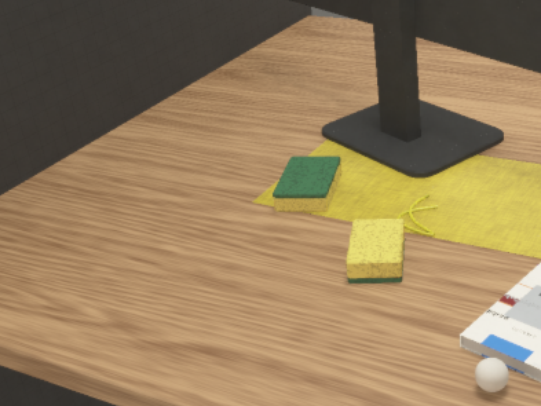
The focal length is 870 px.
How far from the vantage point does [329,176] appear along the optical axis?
105.7 cm

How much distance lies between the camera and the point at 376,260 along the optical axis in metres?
0.878

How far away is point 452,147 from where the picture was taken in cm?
111.9

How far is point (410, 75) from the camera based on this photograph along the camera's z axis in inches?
43.74

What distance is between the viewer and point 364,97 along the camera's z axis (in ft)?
4.381

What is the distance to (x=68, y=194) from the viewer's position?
116.4 centimetres

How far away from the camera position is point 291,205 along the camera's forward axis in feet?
3.412

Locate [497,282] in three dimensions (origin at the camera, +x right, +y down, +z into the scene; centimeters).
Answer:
(23.0, 8.1, 86.1)

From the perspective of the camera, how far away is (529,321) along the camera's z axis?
0.778 meters

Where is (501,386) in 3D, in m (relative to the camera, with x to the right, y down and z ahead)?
(0.193, 0.154, 0.713)

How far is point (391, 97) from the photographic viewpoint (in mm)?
1142
